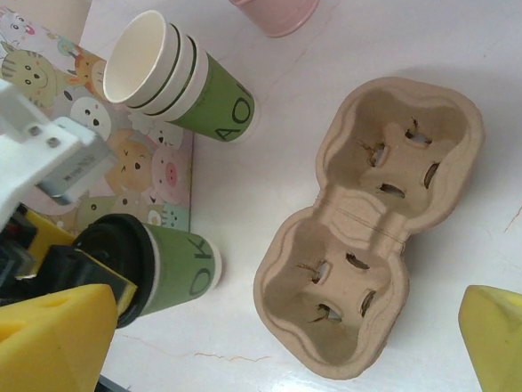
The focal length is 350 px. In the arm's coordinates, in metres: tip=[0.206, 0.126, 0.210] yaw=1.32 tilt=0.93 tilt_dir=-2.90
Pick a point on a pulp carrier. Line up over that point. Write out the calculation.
Pulp carrier: pixel (373, 231)
Spot straight below the gripper: (434, 298)
Gap right in the picture ≈ -0.023 m
Gap up in the picture ≈ 0.043 m
Picture right, in the arm's axes = (cos(yaw), sin(yaw)) = (cos(1.32), sin(1.32)) = (0.248, 0.969)
Picture up, in the arm's axes = (-sin(yaw), cos(yaw)) = (-0.969, 0.248)
Move = gap right * picture right + gap up * picture up = -0.023 * (0.248, 0.969) + 0.043 * (-0.969, 0.248) = (-0.047, -0.012) m
Goal = tip + move = (0.206, 0.126) + (-0.047, -0.012) = (0.159, 0.114) m
Length of the move = sqrt((-0.047)^2 + (-0.012)^2) = 0.049 m
Already lined up (within 0.02 m)? 0.049 >= 0.02, so no
